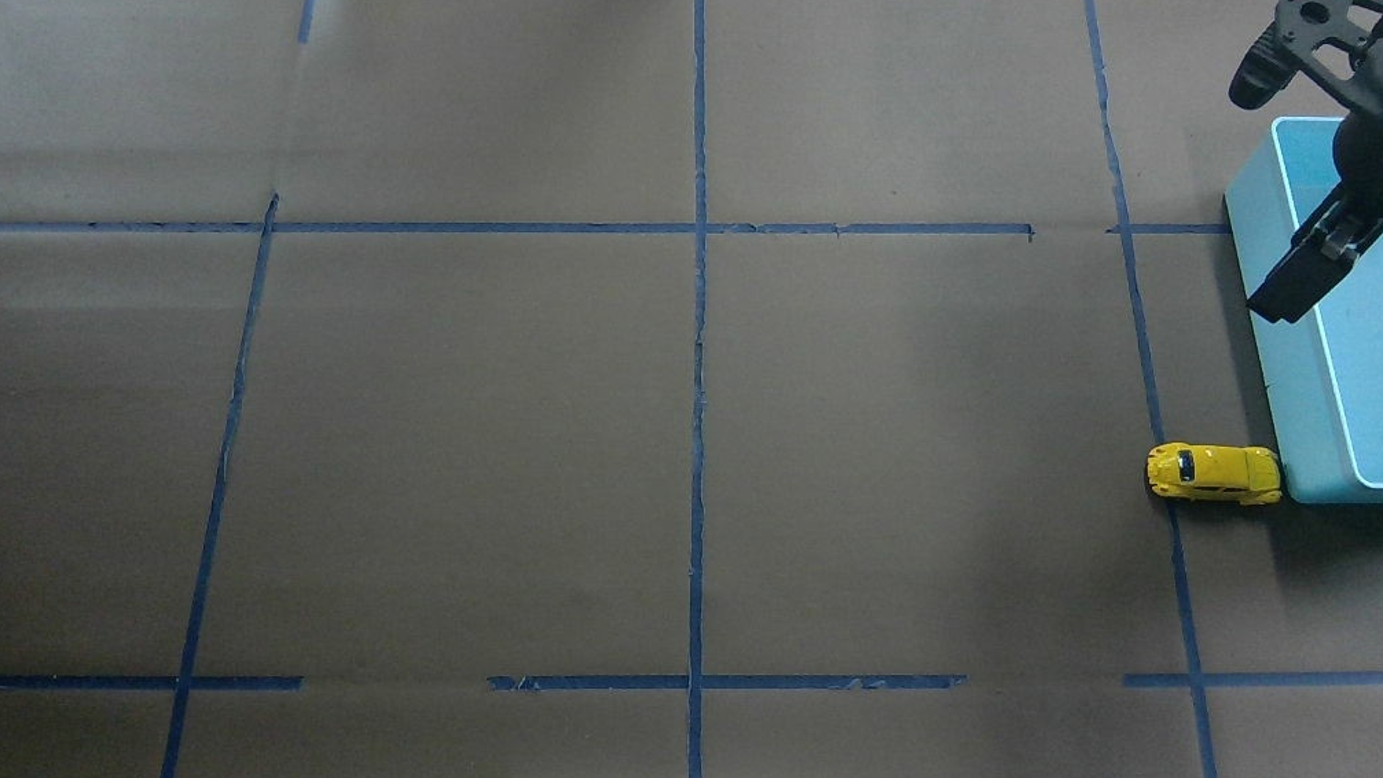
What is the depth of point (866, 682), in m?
0.759
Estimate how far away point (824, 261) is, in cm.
88.8
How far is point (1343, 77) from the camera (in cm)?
47.9
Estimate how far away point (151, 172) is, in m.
0.915
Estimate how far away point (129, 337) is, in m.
0.856
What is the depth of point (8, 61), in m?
0.953
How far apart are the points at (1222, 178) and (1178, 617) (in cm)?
42.0
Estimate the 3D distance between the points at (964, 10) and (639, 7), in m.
0.332
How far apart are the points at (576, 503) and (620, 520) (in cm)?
4.0
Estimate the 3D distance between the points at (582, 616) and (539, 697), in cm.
6.9
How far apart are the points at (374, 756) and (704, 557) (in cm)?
29.3
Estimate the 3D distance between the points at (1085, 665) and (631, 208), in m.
0.553
